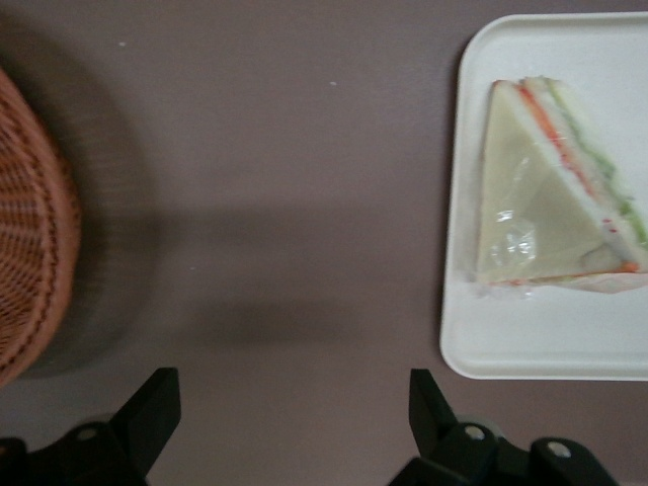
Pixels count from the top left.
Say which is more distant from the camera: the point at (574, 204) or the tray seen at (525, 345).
the tray seen at (525, 345)
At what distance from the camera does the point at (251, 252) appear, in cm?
31.1 centimetres
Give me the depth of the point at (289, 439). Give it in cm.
35.5 centimetres
